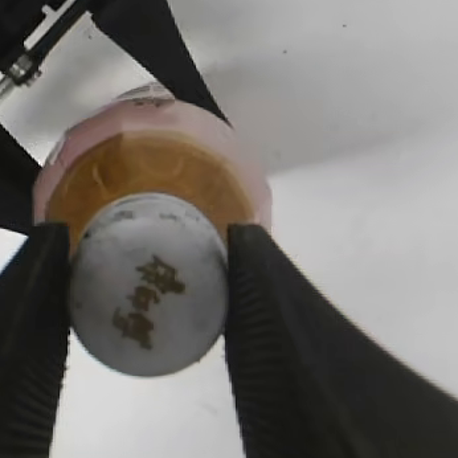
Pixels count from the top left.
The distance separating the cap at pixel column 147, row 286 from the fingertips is 2.2 centimetres.
